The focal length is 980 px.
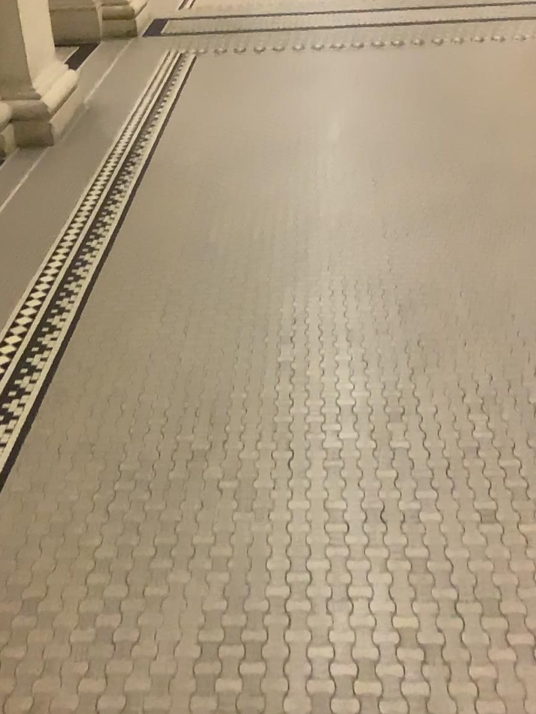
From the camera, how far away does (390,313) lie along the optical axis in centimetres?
295

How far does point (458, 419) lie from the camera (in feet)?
7.94

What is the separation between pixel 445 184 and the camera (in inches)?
156

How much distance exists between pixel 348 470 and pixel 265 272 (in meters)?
1.17

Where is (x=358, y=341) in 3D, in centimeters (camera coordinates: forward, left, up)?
(280, -26, 4)

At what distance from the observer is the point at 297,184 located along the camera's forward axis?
4038 millimetres

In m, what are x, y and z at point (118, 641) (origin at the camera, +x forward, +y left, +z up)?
(1.78, 0.28, -0.52)

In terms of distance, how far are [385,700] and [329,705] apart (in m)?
0.09

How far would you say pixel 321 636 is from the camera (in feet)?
5.83

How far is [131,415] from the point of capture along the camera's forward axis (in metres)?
2.48

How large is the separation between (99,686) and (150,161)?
121 inches

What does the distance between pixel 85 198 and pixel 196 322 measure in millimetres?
1298

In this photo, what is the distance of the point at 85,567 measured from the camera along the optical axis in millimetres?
1967

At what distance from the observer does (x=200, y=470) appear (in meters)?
2.26

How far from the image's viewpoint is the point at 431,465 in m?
2.25

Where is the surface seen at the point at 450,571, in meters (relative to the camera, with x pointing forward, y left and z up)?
(1.92, -0.36, -0.42)
